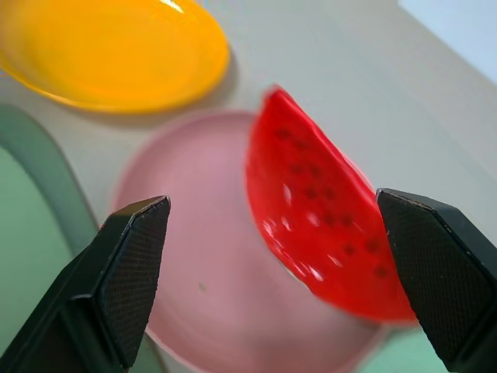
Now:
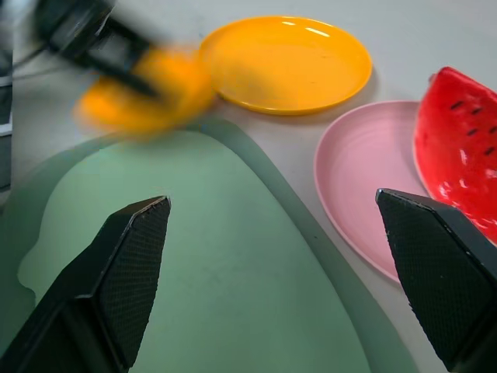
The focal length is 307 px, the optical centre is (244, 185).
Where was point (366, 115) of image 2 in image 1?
[207, 124]
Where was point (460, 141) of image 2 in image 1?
[285, 176]
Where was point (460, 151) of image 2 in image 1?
[285, 187]
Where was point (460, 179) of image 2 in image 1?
[284, 219]
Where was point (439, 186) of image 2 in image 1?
[266, 225]
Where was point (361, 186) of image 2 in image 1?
[181, 217]
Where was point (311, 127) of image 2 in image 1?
[140, 132]
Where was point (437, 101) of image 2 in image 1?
[268, 126]
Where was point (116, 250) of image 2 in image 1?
on the gripper
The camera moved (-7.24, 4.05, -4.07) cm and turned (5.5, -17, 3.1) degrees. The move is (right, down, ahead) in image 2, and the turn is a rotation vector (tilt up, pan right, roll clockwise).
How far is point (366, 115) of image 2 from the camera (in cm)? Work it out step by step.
In image 1: (207, 124)
Lens distortion: small
With the camera's turn undone = (207, 124) rotated by (-5.5, 17, -3.1) degrees = (296, 154)
Shift in x = 296 − 366 = -70 px
Pixels from centre = 296 − 244 = 52 px
Depth = (focal length × move right − pixels from centre × move ahead) / shift = (307 × (-7.24) − 52 × (-4.07)) / (-70) = (-2222.68 − (-211.64)) / (-70) = -2011.04 / (-70) = 28.7 cm
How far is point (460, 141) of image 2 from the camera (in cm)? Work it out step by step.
In image 1: (285, 176)
Lens distortion: small
With the camera's turn undone = (285, 176) rotated by (-5.5, 17, -3.1) degrees = (385, 201)
Shift in x = 385 − 460 = -75 px
Pixels from centre = 385 − 244 = 141 px
Depth = (focal length × move right − pixels from centre × move ahead) / shift = (307 × (-7.24) − 141 × (-4.07)) / (-75) = (-2222.68 − (-573.87)) / (-75) = -1648.81 / (-75) = 22.0 cm
